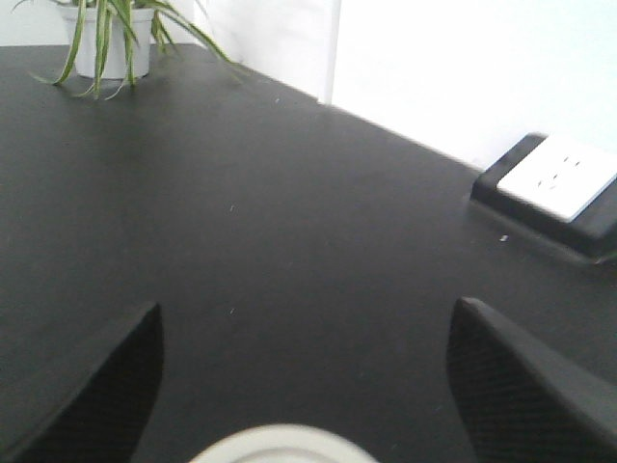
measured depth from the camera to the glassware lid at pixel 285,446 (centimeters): 15.7
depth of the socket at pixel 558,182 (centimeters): 50.0
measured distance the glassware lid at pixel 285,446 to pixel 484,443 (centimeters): 7.9
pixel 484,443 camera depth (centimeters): 9.8
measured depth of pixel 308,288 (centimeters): 38.0
